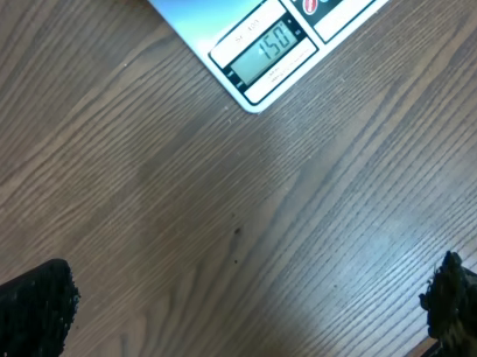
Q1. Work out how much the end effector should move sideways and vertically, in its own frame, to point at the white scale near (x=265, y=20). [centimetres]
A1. right 0.4cm; up 3.3cm

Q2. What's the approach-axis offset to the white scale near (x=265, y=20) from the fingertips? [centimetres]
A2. roughly 22.7cm

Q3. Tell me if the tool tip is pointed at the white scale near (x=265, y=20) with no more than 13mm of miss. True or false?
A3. false

